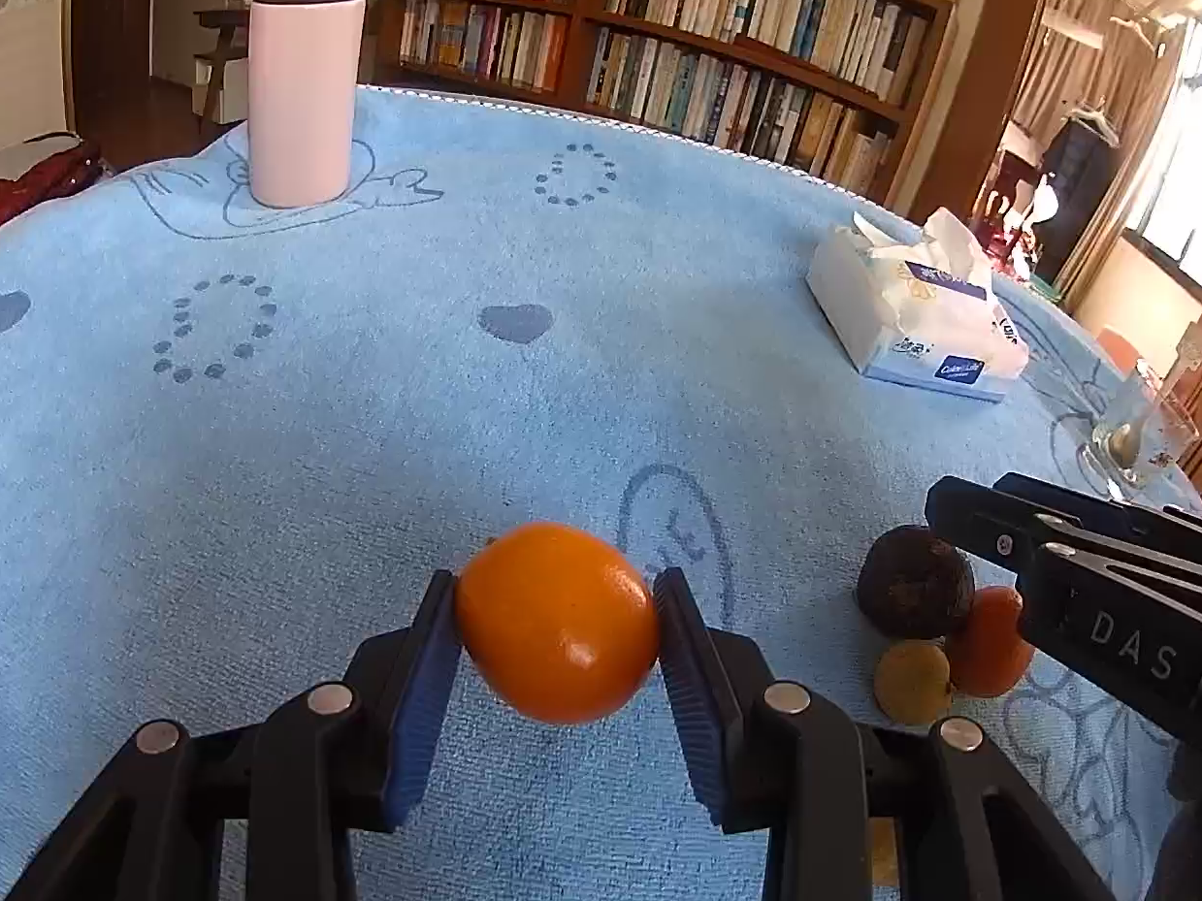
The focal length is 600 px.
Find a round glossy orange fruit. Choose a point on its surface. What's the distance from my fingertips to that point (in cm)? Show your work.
Where the fingertips would meet: pixel (555, 587), depth ≈ 13.1 cm
Round glossy orange fruit: pixel (557, 623), depth ≈ 10.0 cm
Ahead = object depth − fingertip depth = 10.0 − 13.1 = -3.1 cm
Right of the fingertips ≈ 0.0 cm
Down from the fingertips ≈ -0.2 cm
Distance = √(ahead² + right² + down²) = √((-3.1)² + 0.0² + (-0.2)²) = 3.1 cm
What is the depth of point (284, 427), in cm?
18.6
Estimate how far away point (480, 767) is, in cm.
12.9
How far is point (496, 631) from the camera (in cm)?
10.2
